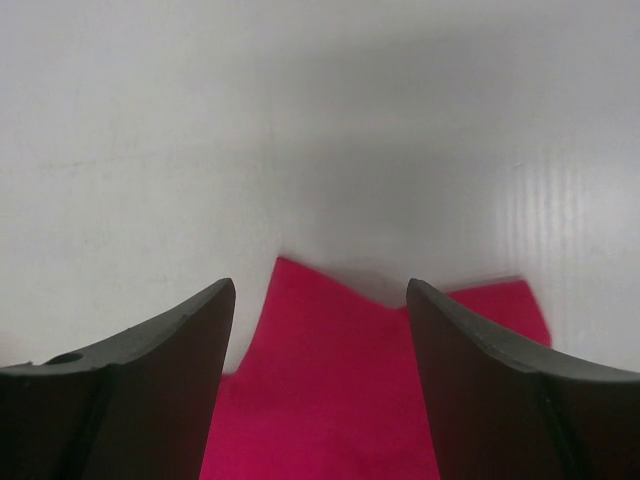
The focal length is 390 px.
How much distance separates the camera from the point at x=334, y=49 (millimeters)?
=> 216 mm
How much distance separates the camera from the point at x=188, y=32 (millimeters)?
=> 241 mm
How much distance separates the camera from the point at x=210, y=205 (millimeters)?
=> 258 mm
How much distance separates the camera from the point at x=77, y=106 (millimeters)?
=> 277 mm
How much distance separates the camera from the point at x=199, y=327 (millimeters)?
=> 110 mm
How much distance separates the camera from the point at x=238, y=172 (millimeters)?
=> 247 mm
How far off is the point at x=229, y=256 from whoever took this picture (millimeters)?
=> 260 mm
